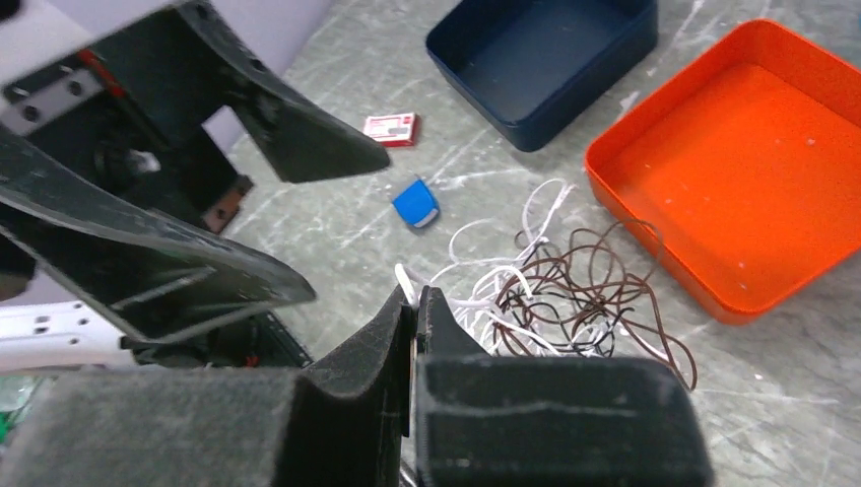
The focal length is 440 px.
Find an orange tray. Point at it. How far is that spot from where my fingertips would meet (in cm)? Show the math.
Where the fingertips would meet: at (421, 296), depth ≈ 14.9 cm
Orange tray: at (725, 162), depth ≈ 38.3 cm
Forward = object depth − fingertip depth = 38.3 − 14.9 = 23.4 cm
Right of the fingertips ≈ 25.8 cm
Down from the fingertips ≈ -8.8 cm
Straight-line distance = √(forward² + right² + down²) = √(23.4² + 25.8² + (-8.8)²) = 35.9 cm
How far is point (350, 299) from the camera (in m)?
0.51
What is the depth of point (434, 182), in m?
0.51
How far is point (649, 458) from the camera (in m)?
0.03
